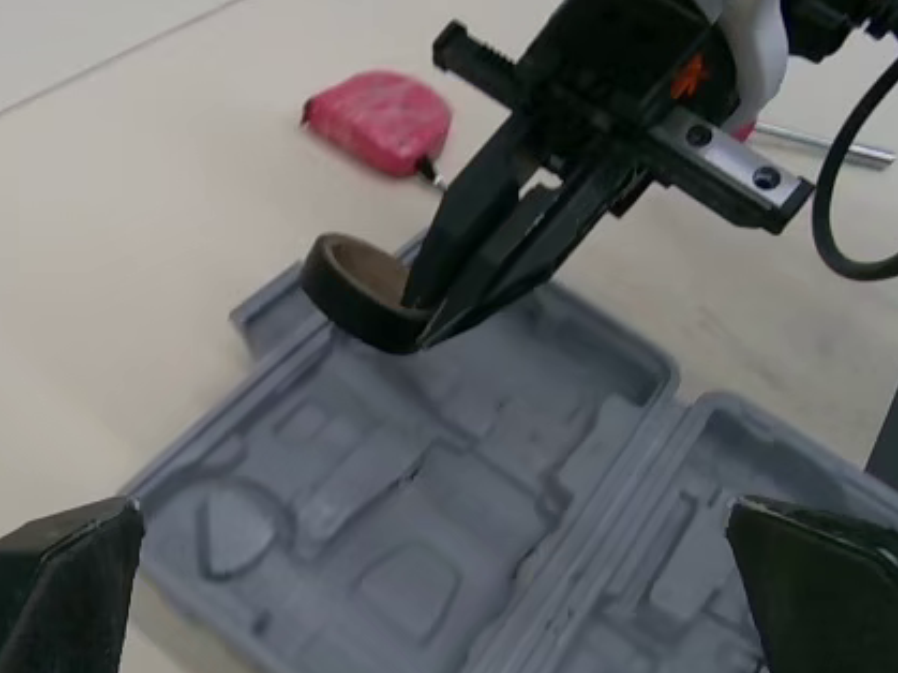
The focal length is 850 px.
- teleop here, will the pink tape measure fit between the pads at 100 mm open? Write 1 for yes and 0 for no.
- 1
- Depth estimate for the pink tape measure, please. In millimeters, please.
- 403 mm
